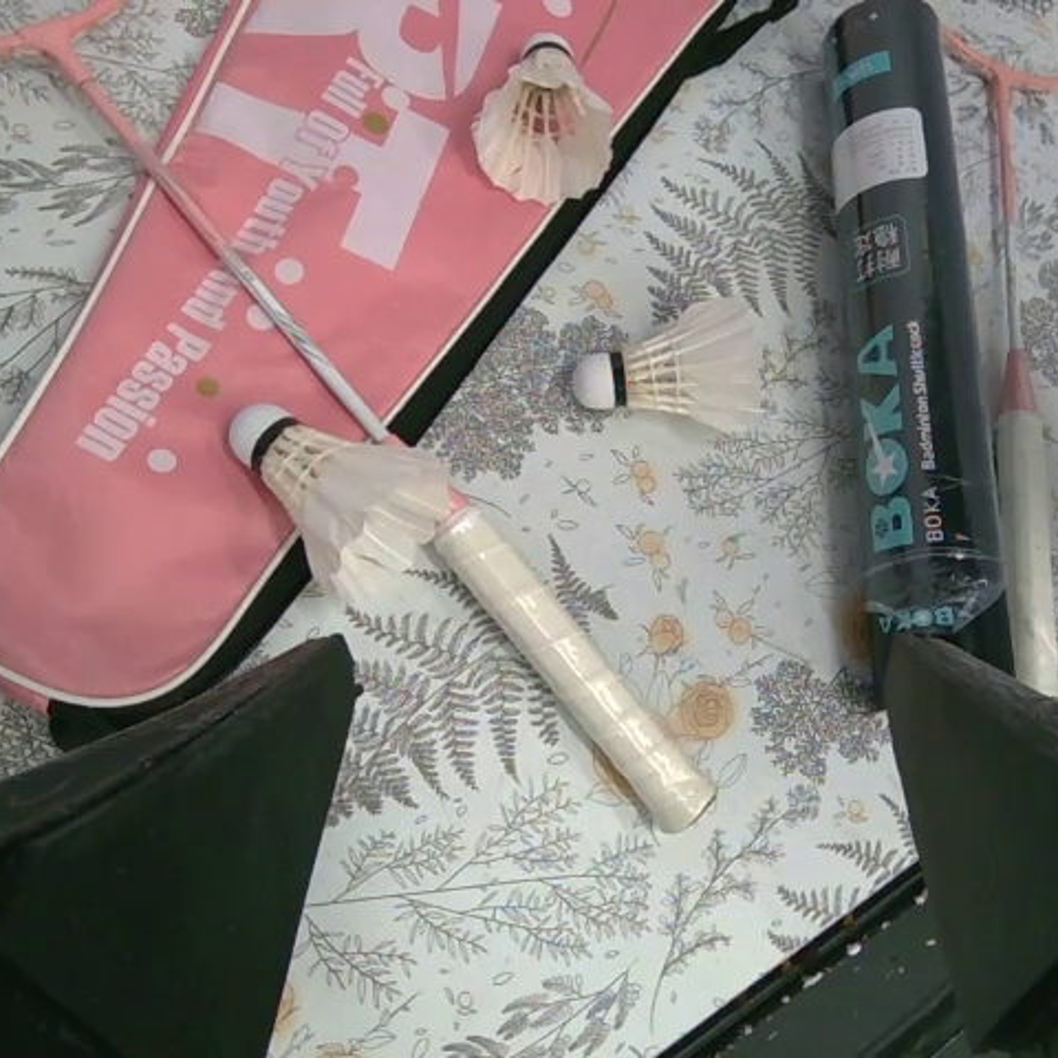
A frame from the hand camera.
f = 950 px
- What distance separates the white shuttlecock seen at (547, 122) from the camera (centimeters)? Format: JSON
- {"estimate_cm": 43.4}
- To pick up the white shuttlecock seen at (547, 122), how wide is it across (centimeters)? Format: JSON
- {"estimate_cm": 5.9}
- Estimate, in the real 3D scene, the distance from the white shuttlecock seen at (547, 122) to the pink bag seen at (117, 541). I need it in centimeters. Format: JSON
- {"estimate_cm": 25.9}
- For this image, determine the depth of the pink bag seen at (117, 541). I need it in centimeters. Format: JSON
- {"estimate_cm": 35.0}
